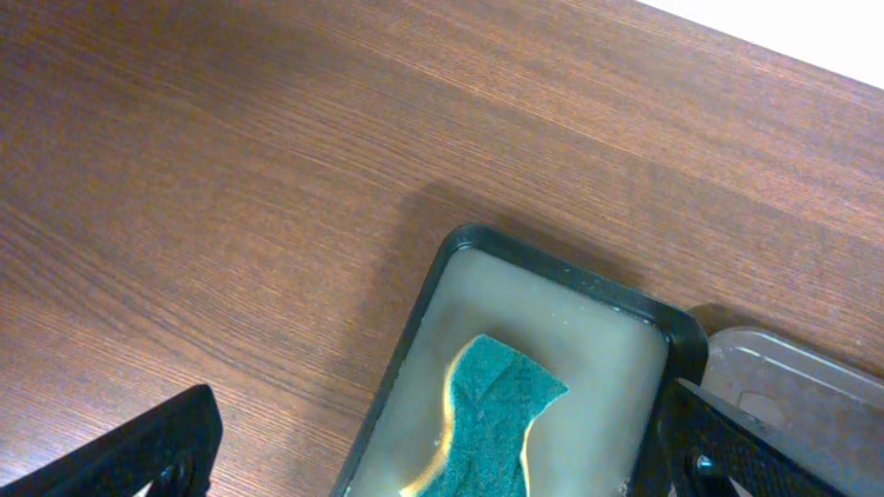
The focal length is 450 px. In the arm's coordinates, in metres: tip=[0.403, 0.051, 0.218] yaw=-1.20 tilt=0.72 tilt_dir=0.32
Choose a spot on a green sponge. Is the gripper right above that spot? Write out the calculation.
Green sponge: at (502, 388)
Where the gripper would land: (425, 381)
Offset right in the picture ≈ 0.048 m
Offset up in the picture ≈ -0.004 m
Picture right, in the arm's axes = (cos(yaw), sin(yaw)) = (cos(-1.20), sin(-1.20)) = (0.362, -0.932)
Picture up, in the arm's axes = (-sin(yaw), cos(yaw)) = (0.932, 0.362)
Move = offset right × picture right + offset up × picture up = 0.048 × (0.362, -0.932) + (-0.004) × (0.932, 0.362) = (0.014, -0.046) m
Goal = tip + move = (0.403, 0.051) + (0.014, -0.046) = (0.417, 0.005) m
Length of the move = √(0.014² + (-0.046)²) = 0.048 m
Lined up (within 0.02 m)? 0.048 ≥ 0.02, so no
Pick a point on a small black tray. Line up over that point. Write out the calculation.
Small black tray: at (477, 236)
Where the gripper would land: (425, 381)
Offset right in the picture ≈ 0.034 m
Offset up in the picture ≈ 0.102 m
Picture right, in the arm's axes = (cos(yaw), sin(yaw)) = (cos(-1.20), sin(-1.20)) = (0.362, -0.932)
Picture up, in the arm's axes = (-sin(yaw), cos(yaw)) = (0.932, 0.362)
Move = offset right × picture right + offset up × picture up = 0.034 × (0.362, -0.932) + 0.102 × (0.932, 0.362) = (0.107, 0.005) m
Goal = tip + move = (0.403, 0.051) + (0.107, 0.005) = (0.510, 0.056) m
Length of the move = √(0.107² + 0.005²) = 0.107 m
Lined up before moving (within 0.02 m)? 0.107 ≥ 0.02, so no
